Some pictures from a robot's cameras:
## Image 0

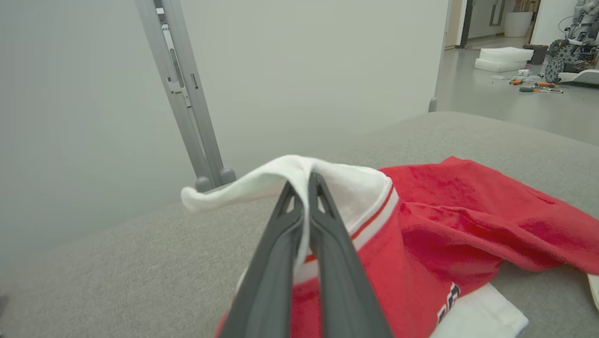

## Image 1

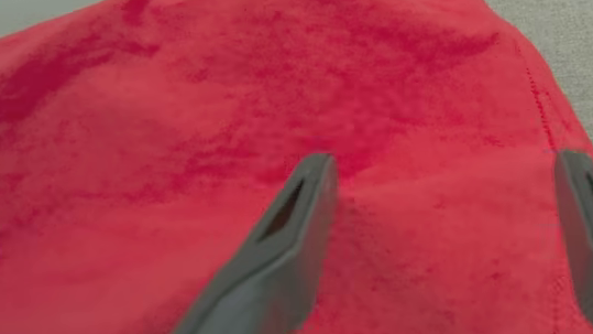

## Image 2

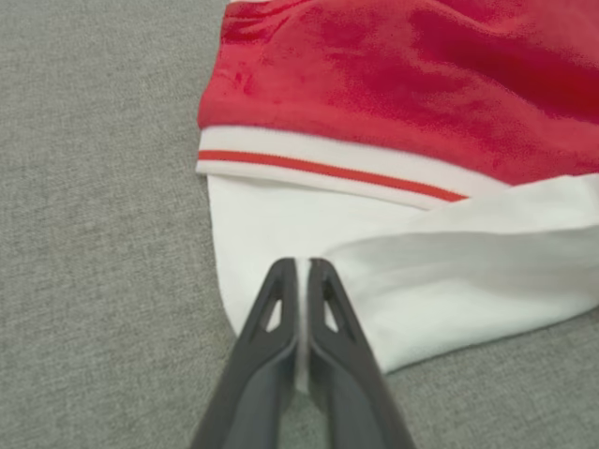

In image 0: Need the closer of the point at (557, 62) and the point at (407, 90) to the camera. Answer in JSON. {"answer": "point at (407, 90)"}
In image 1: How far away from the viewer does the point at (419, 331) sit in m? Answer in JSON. {"answer_m": 0.16}
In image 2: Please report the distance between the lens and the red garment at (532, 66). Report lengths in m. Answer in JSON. {"answer_m": 0.14}
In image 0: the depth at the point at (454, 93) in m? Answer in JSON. {"answer_m": 1.98}
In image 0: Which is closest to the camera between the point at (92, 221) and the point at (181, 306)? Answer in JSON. {"answer": "point at (181, 306)"}
